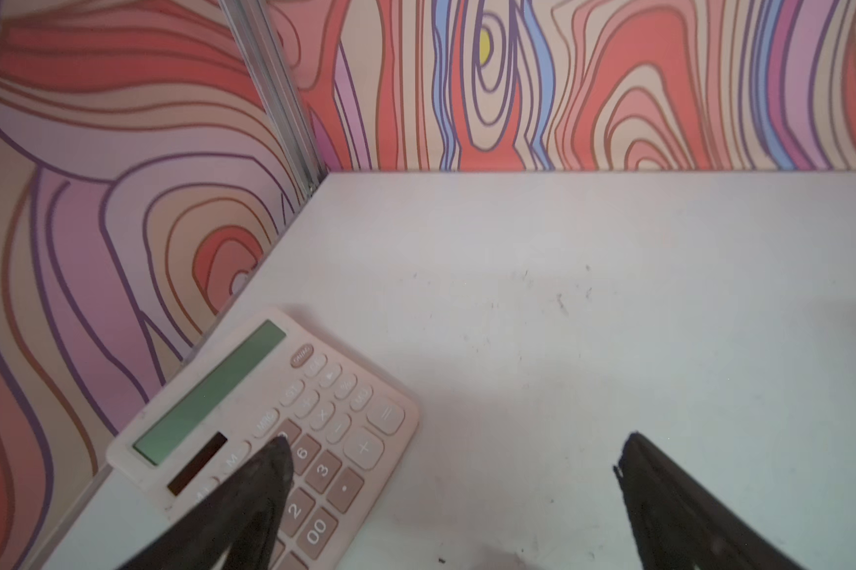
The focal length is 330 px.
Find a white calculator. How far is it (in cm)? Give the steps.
Pixel: (275, 384)
Opposite edges: (172, 380), (369, 511)
Apparent span = √((369 - 172)² + (511 - 380)²) = 237 px
True span ≈ 14.9 cm
Distance from the camera = focal length × true span / apparent span = 330 × 14.9 / 237 = 20.7 cm
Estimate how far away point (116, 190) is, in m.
0.276
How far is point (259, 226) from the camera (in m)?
0.435
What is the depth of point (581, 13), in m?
0.356
